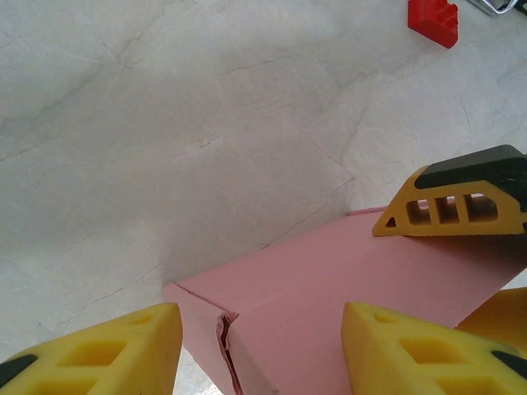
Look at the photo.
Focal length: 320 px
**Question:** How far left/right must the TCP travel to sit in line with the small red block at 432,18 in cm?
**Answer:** In the left-right direction, the small red block at 432,18 is displaced from the claw by 17.3 cm right.

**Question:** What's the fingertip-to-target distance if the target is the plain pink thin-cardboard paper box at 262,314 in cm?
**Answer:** Distance from the fingertips to the plain pink thin-cardboard paper box at 262,314: 1.8 cm.

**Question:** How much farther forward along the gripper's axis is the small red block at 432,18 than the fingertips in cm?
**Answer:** Along the gripper's pointing direction, the small red block at 432,18 lies ahead of the fingertips by 29.6 cm.

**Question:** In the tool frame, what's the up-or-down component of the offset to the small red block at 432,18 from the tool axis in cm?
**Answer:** Viewed through the wrist-mounted camera, the small red block at 432,18 is displaced vertically from the gripper's boresight by 9.4 cm up.

